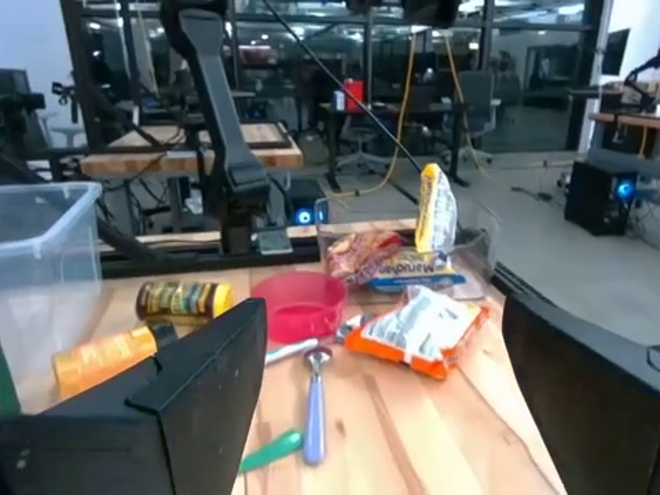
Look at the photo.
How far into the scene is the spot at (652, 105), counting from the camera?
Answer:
3234 mm.
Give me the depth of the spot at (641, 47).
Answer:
4097 mm.
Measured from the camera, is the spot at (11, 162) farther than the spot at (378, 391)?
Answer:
Yes.
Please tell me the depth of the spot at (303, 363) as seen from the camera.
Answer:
492 mm.
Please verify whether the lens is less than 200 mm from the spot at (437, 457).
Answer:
No.
